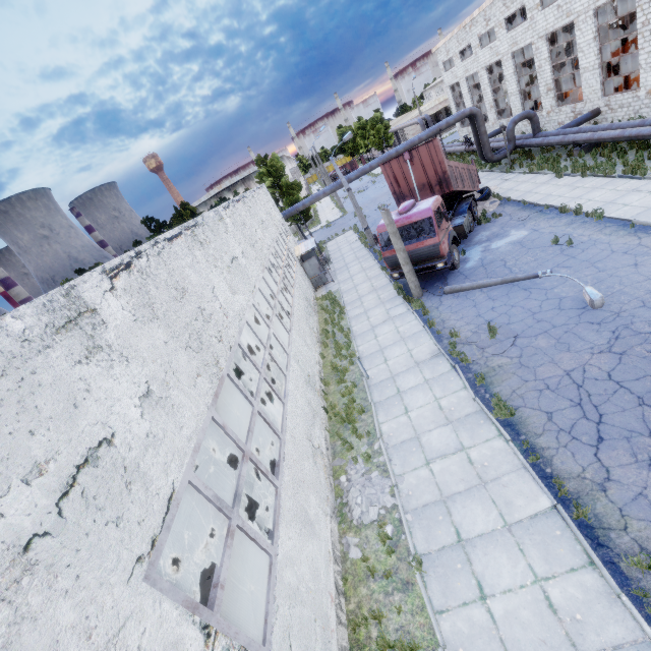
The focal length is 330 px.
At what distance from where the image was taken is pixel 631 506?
6062 mm

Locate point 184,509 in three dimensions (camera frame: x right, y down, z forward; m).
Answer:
(-4.72, 6.15, 10.90)

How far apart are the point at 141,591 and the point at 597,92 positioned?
33.9m

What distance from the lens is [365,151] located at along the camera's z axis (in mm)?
71812

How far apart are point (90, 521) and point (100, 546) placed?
0.86ft

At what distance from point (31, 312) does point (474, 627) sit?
27.3 feet

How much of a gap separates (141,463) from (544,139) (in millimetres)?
29778

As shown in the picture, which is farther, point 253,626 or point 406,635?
point 253,626

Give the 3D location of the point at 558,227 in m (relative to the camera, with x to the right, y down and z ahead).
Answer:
(10.83, -4.55, 15.09)

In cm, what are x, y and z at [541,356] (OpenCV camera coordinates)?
(646, 93, 973)

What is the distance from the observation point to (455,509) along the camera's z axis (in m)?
7.47

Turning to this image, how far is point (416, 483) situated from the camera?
27.6 ft

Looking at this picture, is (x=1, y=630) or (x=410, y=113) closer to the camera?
(x=1, y=630)

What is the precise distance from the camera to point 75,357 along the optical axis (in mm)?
3822

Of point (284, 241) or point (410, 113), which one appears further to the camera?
point (410, 113)

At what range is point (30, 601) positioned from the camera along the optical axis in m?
2.53

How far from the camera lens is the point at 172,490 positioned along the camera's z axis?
13.8ft

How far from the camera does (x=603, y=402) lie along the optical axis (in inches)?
307

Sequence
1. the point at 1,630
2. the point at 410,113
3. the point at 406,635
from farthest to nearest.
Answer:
the point at 410,113
the point at 406,635
the point at 1,630

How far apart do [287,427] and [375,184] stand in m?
49.3

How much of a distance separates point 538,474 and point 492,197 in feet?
65.8

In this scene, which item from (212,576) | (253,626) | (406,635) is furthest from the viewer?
(212,576)

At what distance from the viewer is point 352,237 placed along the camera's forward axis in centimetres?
3139
